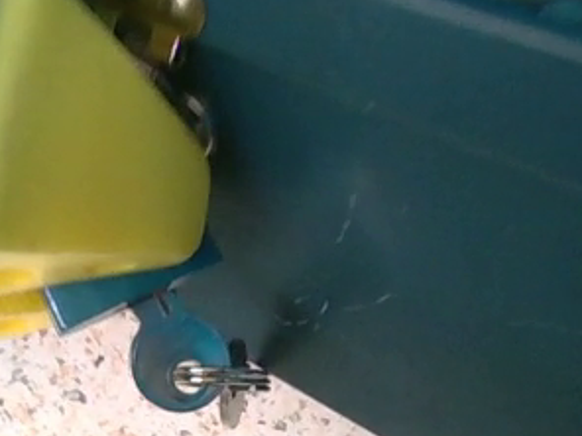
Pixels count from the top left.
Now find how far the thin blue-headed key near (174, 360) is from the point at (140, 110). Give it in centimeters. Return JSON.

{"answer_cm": 3.5}

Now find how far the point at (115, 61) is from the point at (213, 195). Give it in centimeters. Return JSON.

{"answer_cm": 3.3}

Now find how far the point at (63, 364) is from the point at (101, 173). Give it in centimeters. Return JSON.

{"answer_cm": 14.8}

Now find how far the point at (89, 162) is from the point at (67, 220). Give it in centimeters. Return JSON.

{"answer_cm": 0.8}

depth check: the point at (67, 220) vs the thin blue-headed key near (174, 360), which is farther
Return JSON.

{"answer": "thin blue-headed key near (174, 360)"}

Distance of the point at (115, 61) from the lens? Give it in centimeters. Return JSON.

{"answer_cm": 9.0}

